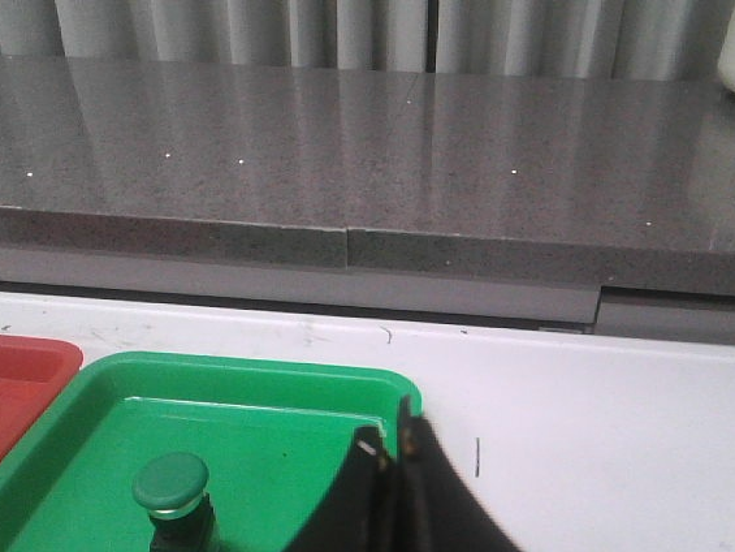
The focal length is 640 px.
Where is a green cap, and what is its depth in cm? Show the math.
Location: (168, 487)
Edge pixels: (150, 461), (196, 507)
Span in pixels = sqrt((196 - 150)^2 + (507 - 461)^2) = 65 px
Physical span: about 3.4 cm
Distance from the camera = focal length * physical span / span in pixels = 640 * 3.4 / 65 = 33.5 cm
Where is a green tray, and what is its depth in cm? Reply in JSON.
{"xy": [61, 534], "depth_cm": 38.4}
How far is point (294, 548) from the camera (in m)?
0.08
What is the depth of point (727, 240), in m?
0.54
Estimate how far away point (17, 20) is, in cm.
113.1
